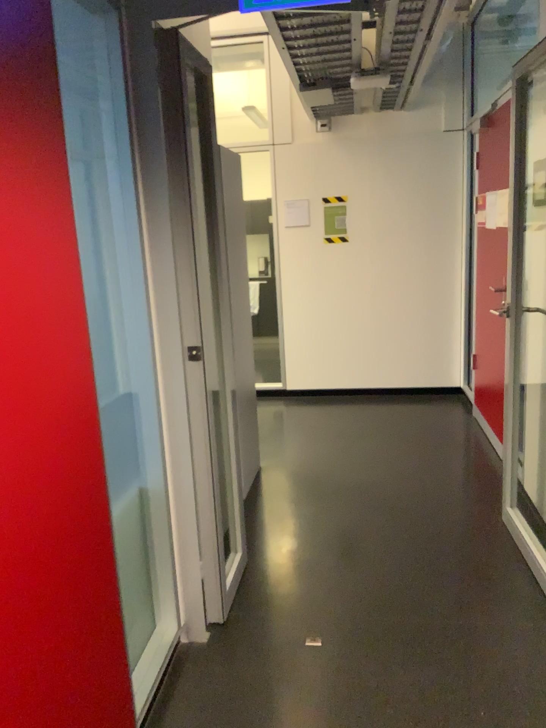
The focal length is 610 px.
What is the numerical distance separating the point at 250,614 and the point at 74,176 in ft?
5.62

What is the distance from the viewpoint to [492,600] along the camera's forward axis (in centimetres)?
238

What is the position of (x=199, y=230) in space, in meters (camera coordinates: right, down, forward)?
(-0.25, -0.43, 2.08)

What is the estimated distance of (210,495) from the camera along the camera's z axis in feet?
7.44

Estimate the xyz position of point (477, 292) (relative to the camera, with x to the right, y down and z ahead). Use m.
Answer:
(1.29, -0.39, 3.81)

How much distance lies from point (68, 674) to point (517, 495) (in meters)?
2.23

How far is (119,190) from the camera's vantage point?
1908mm

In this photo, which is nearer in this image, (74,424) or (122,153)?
(74,424)

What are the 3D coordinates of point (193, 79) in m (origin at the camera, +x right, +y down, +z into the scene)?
(-0.27, -0.97, 2.14)

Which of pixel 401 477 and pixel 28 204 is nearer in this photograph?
pixel 28 204

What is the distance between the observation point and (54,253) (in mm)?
1354

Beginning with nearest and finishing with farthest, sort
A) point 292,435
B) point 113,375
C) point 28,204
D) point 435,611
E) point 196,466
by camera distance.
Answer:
1. point 28,204
2. point 113,375
3. point 196,466
4. point 435,611
5. point 292,435

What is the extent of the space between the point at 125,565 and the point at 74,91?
152 centimetres

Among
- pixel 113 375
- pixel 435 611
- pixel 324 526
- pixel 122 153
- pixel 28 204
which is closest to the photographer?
pixel 28 204

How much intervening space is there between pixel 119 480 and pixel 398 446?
240 centimetres

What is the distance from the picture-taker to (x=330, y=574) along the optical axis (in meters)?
2.60

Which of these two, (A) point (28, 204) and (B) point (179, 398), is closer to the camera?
(A) point (28, 204)

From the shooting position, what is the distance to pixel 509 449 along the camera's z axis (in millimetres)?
3244

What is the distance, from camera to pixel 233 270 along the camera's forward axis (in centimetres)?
317

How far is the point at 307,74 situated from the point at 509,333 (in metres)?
1.78

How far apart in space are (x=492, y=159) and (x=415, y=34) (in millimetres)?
791

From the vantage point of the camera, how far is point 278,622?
2.31 m

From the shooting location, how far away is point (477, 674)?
200 cm
